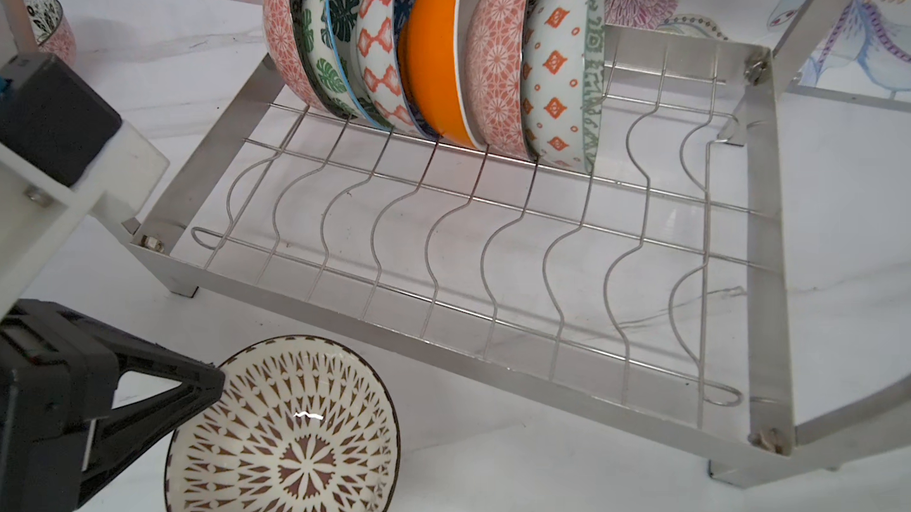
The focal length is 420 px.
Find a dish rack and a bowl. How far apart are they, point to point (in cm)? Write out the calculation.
Dish rack: pixel (595, 293), depth ≈ 30.0 cm
Bowl: pixel (562, 50), depth ≈ 23.4 cm
Difference across the image ≈ 13.1 cm
Depth difference = 30.0 − 23.4 = 6.6 cm
Straight-line distance = √(difference across the image² + depth difference²) = √(13.1² + 6.6²) = 14.7 cm
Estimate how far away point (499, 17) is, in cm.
24.3
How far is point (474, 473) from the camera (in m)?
0.254
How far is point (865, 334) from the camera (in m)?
0.277
